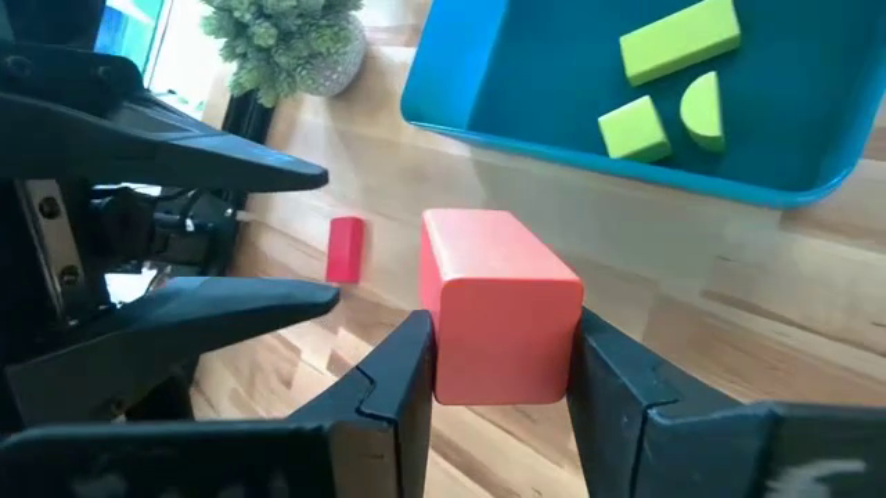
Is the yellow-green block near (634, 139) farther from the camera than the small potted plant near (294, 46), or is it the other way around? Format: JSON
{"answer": "small potted plant"}
